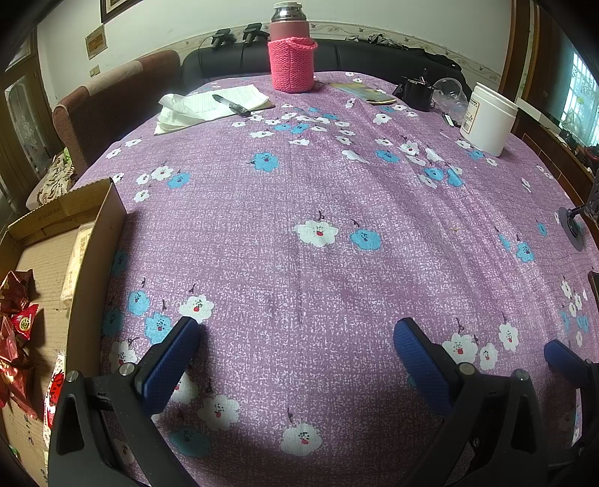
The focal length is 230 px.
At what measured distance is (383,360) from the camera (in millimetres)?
100

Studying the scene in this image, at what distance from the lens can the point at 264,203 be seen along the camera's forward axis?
0.164m

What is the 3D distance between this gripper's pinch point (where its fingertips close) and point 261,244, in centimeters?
4.6

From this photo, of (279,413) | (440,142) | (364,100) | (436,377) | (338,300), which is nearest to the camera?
(436,377)

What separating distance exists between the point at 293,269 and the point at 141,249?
112 mm

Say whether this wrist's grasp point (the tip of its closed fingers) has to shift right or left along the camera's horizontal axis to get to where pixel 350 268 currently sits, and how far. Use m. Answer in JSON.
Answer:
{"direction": "right", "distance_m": 0.031}

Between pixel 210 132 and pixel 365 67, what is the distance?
3.916 feet

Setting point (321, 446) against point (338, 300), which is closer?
point (321, 446)

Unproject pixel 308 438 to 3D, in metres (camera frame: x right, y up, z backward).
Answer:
(0.005, -0.084, -0.079)

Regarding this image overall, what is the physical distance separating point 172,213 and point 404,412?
0.657ft

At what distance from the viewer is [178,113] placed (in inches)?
11.29

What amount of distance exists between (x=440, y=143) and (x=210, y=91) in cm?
41.4

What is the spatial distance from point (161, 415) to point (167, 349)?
0.149 feet

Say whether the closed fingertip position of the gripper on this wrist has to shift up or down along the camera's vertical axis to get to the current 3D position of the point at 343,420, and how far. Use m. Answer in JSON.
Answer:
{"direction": "down", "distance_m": 0.042}

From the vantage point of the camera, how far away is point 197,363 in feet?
0.323

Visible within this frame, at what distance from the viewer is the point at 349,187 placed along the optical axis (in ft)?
0.563

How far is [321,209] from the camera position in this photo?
16.0cm

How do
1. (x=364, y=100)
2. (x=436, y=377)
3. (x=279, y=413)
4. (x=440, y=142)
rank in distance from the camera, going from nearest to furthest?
(x=436, y=377) < (x=279, y=413) < (x=440, y=142) < (x=364, y=100)

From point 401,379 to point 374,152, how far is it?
0.196 meters

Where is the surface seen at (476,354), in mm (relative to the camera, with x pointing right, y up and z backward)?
(106, -61, -96)

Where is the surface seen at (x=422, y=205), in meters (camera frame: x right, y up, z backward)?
(0.101, 0.037, -0.164)

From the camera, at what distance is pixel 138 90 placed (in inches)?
32.95

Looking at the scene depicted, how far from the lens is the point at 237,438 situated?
0.077m

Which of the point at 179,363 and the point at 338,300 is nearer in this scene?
the point at 179,363

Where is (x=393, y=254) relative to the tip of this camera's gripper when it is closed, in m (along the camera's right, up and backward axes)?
(0.061, 0.033, -0.007)

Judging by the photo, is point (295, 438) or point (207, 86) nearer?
point (295, 438)

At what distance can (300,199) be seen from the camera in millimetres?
166
